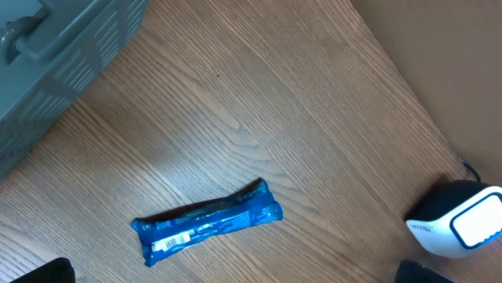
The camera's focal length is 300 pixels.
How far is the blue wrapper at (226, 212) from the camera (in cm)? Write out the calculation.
True span ≈ 18.1 cm
Opposite edges: (141, 243), (272, 196)
Apparent span = √((272 - 141)² + (243 - 196)²) = 139 px
Depth = focal length × true span / apparent span = 300 × 18.1 / 139 = 39.1 cm
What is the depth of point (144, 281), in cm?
40.6
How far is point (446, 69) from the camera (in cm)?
43.1
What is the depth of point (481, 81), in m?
0.408
